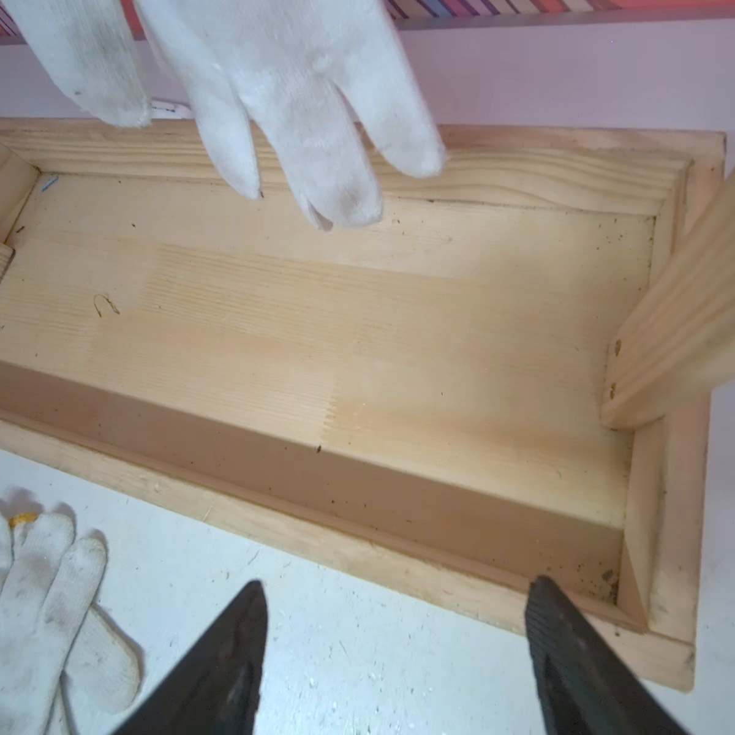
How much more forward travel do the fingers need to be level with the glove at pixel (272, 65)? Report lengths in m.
0.112
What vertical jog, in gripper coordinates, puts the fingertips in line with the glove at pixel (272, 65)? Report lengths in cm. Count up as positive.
11.2
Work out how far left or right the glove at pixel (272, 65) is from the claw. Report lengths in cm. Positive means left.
4.7
